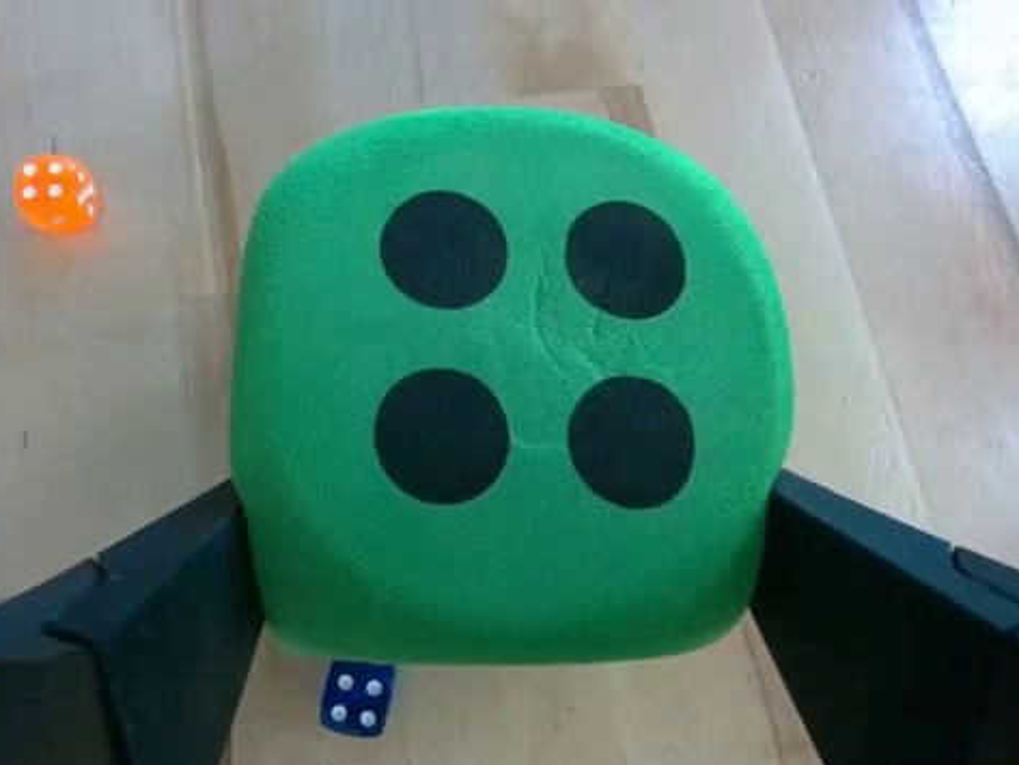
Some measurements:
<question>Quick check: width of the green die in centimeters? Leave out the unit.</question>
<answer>7.4</answer>
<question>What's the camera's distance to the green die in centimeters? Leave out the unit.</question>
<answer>9.0</answer>
